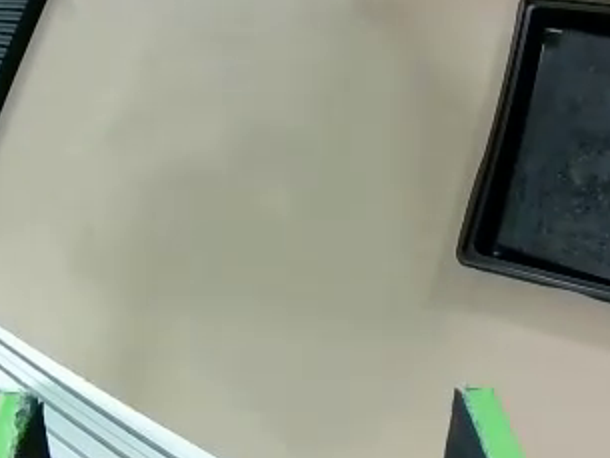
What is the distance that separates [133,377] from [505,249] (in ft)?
1.06

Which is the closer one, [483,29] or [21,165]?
[483,29]

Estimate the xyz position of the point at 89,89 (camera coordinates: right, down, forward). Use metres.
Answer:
(-0.220, -0.143, 0.705)

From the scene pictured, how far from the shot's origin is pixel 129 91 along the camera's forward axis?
0.67 m

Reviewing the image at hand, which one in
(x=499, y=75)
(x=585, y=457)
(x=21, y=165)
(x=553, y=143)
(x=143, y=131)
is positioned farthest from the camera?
(x=21, y=165)

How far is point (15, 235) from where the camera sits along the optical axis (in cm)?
70.9

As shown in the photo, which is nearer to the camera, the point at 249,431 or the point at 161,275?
the point at 249,431

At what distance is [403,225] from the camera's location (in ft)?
1.64

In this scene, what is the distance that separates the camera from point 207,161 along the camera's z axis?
1.972 ft

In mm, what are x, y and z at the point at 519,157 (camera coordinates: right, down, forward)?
(141, -46, 459)

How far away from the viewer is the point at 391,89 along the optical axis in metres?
0.53

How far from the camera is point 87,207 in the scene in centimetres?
66.3

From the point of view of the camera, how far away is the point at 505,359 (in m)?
0.44

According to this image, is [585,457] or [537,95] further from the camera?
[537,95]

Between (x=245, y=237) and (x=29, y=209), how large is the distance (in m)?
0.28

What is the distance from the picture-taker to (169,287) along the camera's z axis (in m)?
0.59

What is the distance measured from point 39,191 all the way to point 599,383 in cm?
55.6

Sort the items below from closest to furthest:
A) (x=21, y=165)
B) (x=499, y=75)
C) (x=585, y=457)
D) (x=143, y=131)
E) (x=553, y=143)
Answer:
(x=585, y=457)
(x=553, y=143)
(x=499, y=75)
(x=143, y=131)
(x=21, y=165)

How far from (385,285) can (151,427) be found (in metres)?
0.39

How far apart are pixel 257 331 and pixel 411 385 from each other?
13.0 centimetres

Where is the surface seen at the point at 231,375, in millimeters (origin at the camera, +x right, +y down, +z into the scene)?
(-55, 112, 541)

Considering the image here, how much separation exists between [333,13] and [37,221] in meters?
0.36

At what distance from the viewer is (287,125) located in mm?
569
